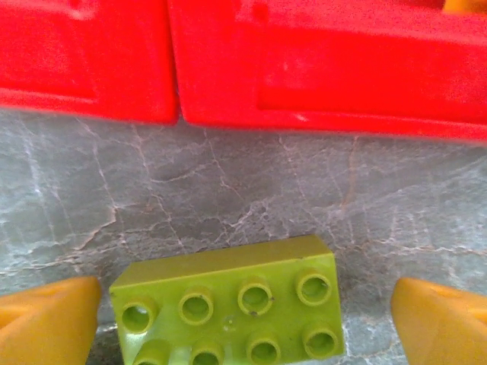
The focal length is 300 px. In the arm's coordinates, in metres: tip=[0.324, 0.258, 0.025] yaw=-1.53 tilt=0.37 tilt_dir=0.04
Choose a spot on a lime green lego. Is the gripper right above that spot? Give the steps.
Lime green lego: at (257, 304)
Spot straight below the gripper: (247, 291)
Gap right in the picture ≈ 0.003 m
Gap up in the picture ≈ 0.001 m
Picture right, in the arm's axes = (cos(yaw), sin(yaw)) = (cos(-1.53), sin(-1.53)) = (0.041, -0.999)
Picture up, in the arm's axes = (-sin(yaw), cos(yaw)) = (0.999, 0.041)
Move = gap right * picture right + gap up * picture up = 0.003 * (0.041, -0.999) + 0.001 * (0.999, 0.041) = (0.001, -0.003) m
New position = tip + move = (0.324, 0.258) + (0.001, -0.003) = (0.325, 0.255) m
Length of the move = sqrt(0.001^2 + (-0.003)^2) = 0.003 m
Lined up (within 0.02 m)? 0.003 < 0.02, so yes
